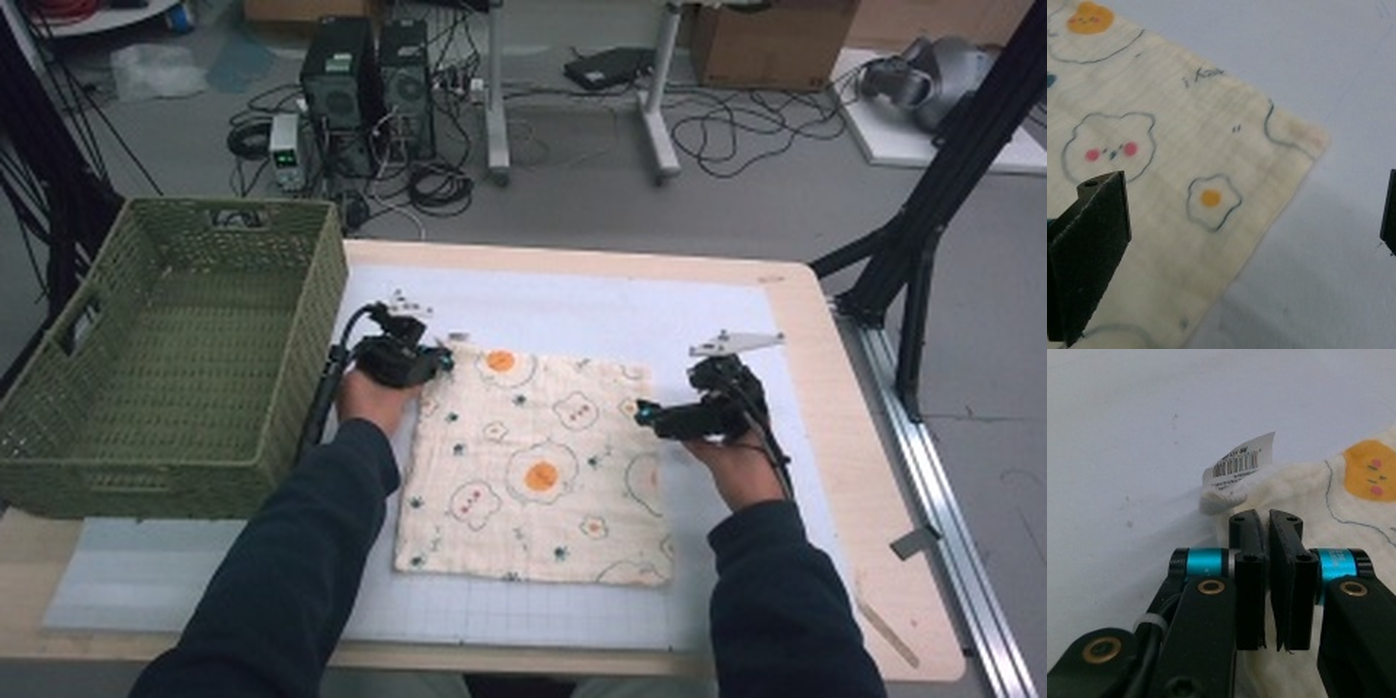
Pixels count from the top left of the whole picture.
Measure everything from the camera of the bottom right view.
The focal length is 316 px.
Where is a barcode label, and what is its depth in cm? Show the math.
Pixel: (1239, 461)
Edges: (1203, 484), (1272, 444)
Apparent size = sqrt((1272 - 1203)^2 + (484 - 444)^2) = 80 px
True size: about 3.3 cm
Distance from the camera = focal length * true size / apparent size = 316 * 3.3 / 80 = 13.0 cm
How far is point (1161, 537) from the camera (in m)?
0.120
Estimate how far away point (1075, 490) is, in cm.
12.9
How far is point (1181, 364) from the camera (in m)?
0.177
